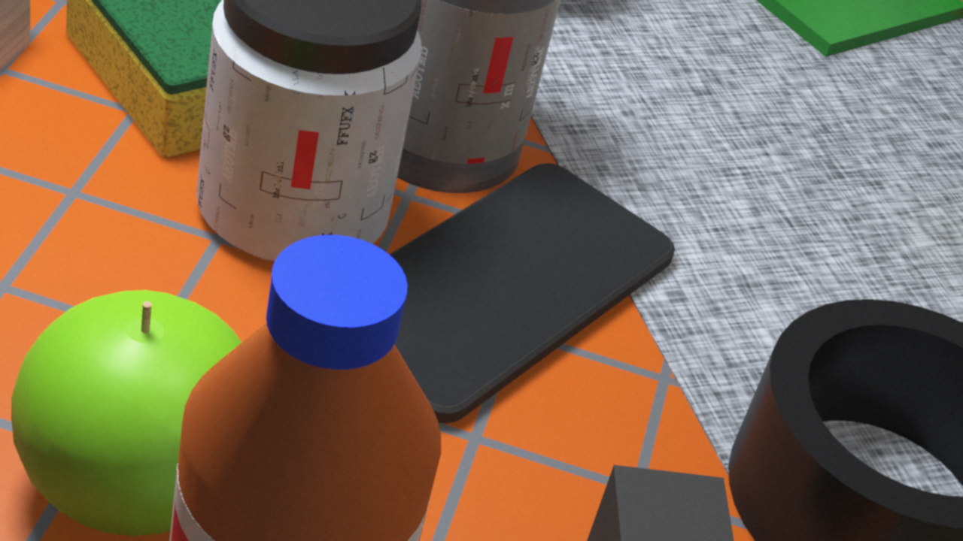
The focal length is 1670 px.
How far does the phone at (516, 282) lie from the point of view of this shot? Give it in centimeters. -> approximately 61.2 centimetres
Estimate, in the real 3D scene, the distance from the bottle at (312, 413) to the phone at (516, 282). Give it in centimeters. -> approximately 24.7 centimetres
Say which is more distant from the camera: the point at (318, 519) or the point at (527, 491). -> the point at (527, 491)
How far is the point at (663, 188) away from the point at (527, 491)? Give it in centimeters. -> approximately 18.3 centimetres
